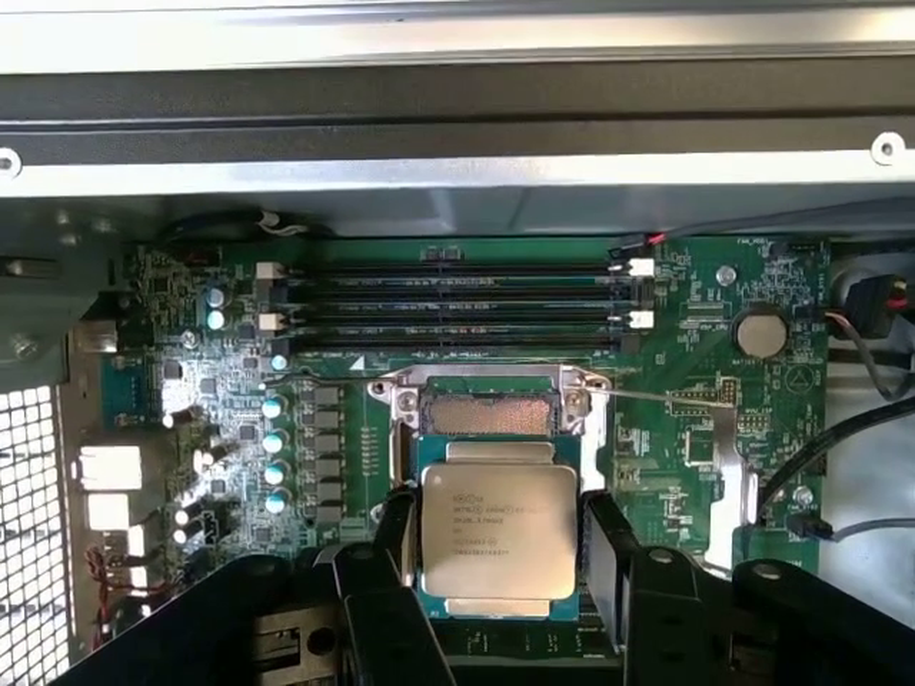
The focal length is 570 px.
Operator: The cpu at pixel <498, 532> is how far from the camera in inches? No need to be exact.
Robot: 6
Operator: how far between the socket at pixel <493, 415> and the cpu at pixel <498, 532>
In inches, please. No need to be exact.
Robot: 4
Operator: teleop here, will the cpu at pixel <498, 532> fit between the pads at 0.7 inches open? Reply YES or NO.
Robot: NO
